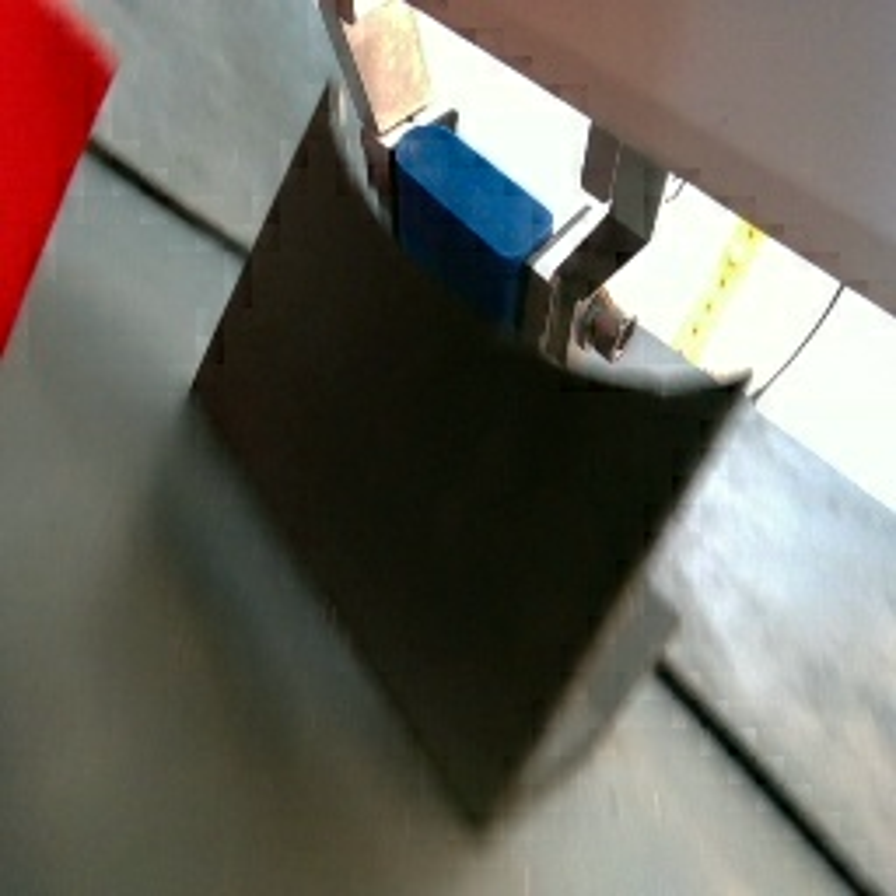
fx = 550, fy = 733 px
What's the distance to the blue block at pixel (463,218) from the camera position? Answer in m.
Around 0.113 m.
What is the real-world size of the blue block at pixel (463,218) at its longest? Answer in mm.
My estimate is 34 mm.
